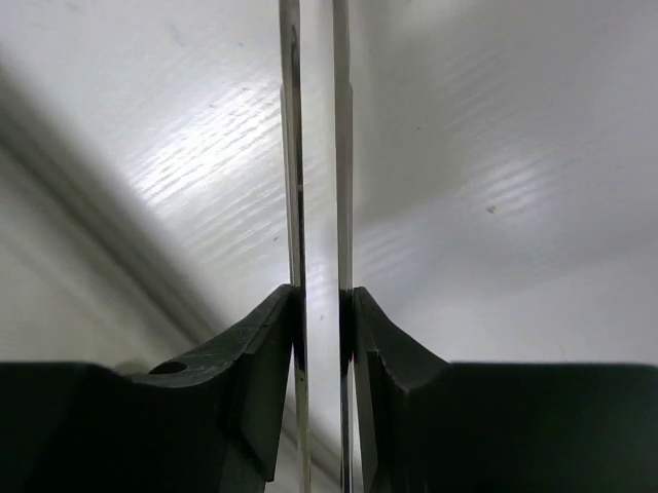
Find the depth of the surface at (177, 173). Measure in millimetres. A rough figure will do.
168mm.
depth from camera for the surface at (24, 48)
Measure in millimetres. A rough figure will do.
151mm.
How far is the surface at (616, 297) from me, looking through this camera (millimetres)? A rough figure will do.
176mm.
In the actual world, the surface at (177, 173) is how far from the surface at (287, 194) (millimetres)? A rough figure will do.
47mm.
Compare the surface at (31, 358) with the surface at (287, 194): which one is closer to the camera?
The surface at (287, 194).
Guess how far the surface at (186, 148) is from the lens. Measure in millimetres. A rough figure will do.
163mm.
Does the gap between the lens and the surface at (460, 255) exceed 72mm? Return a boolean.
True
